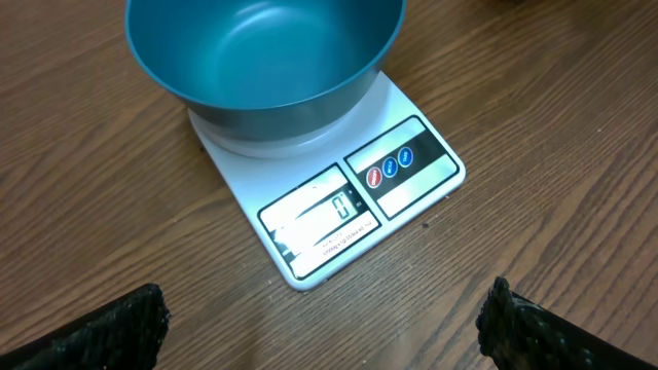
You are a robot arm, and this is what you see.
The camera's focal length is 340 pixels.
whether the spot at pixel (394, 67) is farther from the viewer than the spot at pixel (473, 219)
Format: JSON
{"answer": true}
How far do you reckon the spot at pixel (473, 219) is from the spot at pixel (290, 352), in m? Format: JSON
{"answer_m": 0.158}
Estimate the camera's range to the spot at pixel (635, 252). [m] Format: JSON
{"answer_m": 0.232}
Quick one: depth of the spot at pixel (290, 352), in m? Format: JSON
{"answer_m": 0.214}
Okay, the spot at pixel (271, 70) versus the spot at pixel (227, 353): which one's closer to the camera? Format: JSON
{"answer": "spot at pixel (227, 353)"}
